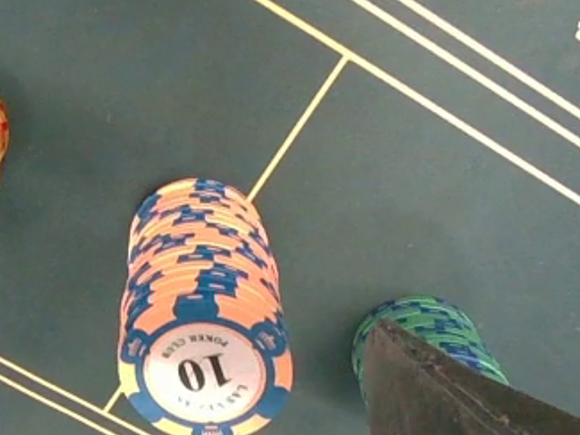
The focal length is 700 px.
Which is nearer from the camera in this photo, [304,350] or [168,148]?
[168,148]

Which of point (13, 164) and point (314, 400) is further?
point (314, 400)

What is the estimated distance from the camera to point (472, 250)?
0.22 m

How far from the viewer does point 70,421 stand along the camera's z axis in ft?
0.81

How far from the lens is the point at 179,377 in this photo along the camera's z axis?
158mm

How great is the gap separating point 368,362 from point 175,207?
0.07 metres

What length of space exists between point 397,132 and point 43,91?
10.3 cm

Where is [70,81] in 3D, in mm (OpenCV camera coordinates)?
(-63, -40, 197)

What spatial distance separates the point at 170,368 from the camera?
6.16 inches

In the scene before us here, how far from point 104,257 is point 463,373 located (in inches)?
5.40

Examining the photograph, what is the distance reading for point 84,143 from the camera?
8.06 inches

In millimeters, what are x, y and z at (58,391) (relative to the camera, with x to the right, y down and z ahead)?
(-84, 63, 242)

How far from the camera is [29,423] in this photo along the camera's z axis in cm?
24.8

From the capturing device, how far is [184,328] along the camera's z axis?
0.499 ft

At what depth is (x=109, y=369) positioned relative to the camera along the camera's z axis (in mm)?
238

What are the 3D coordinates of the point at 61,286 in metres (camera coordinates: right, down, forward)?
(-0.076, 0.023, 0.224)

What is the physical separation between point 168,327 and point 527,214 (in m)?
0.12

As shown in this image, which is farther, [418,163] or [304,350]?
[304,350]

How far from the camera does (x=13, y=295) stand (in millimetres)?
225

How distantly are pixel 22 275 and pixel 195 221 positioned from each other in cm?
8.0

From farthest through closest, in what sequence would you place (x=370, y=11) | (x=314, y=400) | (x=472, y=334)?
(x=314, y=400)
(x=472, y=334)
(x=370, y=11)

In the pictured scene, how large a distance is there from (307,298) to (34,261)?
9.0 centimetres

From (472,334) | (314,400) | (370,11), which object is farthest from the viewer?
(314,400)
